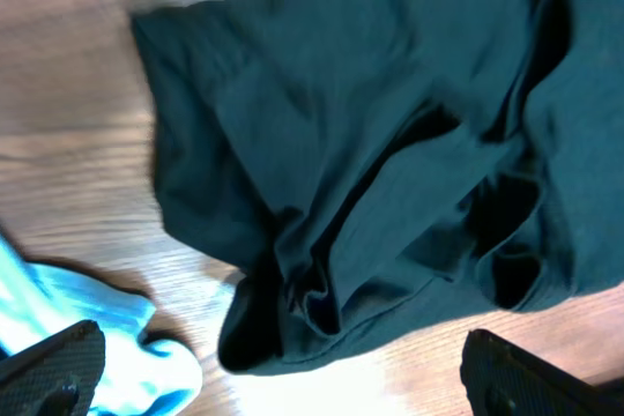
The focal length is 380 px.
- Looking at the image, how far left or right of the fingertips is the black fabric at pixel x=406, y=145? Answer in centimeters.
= 6.1 right
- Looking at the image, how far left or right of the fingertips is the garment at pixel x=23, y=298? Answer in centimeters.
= 14.1 left
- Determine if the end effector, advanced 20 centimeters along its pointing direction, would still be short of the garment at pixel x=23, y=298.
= Nope
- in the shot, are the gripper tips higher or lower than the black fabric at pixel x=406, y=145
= Lower
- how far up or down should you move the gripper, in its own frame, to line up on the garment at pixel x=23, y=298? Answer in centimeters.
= 6.0 down
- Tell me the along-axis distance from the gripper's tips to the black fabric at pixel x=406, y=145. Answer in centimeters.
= 11.3
